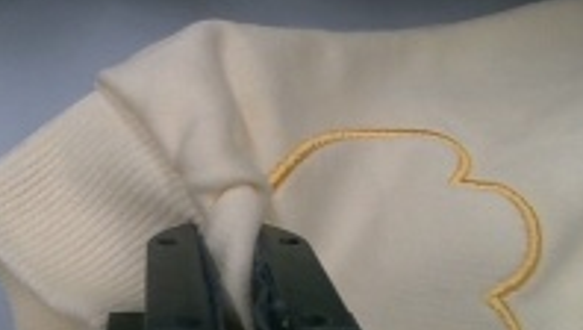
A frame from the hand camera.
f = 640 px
1. what is distance of the spot at pixel [543, 86] to the camera
(in millimeters) Return JSON.
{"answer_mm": 169}
2. Where along the depth axis is the spot at pixel [60, 104], counting from the camera? (in millimeters) Return JSON.
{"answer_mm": 154}
3. Depth of the spot at pixel [440, 260] from the viewer? (in millimeters) Return JSON.
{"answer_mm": 131}
4. Between the spot at pixel [440, 260] and the spot at pixel [449, 160], what's the distance? (in millimeters) Return JSON.
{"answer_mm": 27}
5. What's the camera's distance to the spot at pixel [39, 110]? (in millimeters) Return JSON.
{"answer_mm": 152}
6. The spot at pixel [449, 160] — depth? (in millimeters) Return JSON.
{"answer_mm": 149}
